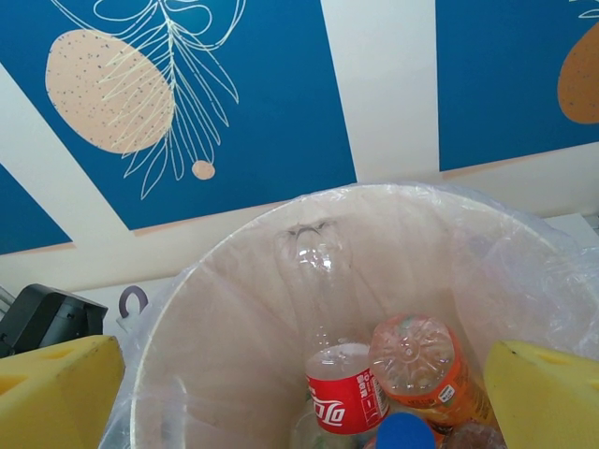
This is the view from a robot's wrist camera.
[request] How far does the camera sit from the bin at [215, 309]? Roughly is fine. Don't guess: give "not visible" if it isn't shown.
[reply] ~11 in.
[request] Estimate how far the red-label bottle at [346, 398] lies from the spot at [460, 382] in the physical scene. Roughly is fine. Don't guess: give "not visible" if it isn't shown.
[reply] ~3 in.
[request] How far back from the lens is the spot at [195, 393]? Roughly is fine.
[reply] ~10 in.
